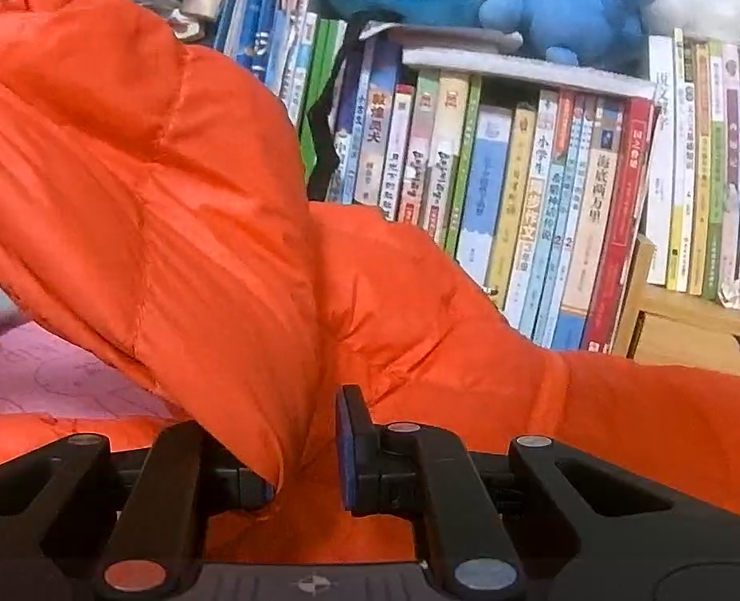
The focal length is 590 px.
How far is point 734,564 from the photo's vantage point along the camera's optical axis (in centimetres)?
5.5

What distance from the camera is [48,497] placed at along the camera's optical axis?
0.219ft

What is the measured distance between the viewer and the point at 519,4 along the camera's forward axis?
0.424 metres

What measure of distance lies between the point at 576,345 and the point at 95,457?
0.426 m

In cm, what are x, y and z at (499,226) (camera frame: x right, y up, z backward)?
(10.5, 5.8, -47.0)

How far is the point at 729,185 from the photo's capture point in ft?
1.376

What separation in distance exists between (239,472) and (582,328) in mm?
402

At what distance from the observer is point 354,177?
18.50 inches

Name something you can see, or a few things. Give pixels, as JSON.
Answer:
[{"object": "orange puffer jacket", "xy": [78, 189]}]

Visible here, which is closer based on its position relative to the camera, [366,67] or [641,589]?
[641,589]

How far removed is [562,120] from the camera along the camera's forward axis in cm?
42.4

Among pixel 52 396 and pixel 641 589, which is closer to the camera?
pixel 641 589

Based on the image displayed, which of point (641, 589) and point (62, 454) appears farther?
point (62, 454)

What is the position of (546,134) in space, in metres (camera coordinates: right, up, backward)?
(0.138, 0.126, -0.435)

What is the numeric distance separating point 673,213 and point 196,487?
1.528 feet

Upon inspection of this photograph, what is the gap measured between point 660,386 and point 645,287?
0.682ft

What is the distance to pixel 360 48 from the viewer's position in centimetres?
44.6

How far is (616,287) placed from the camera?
0.408m
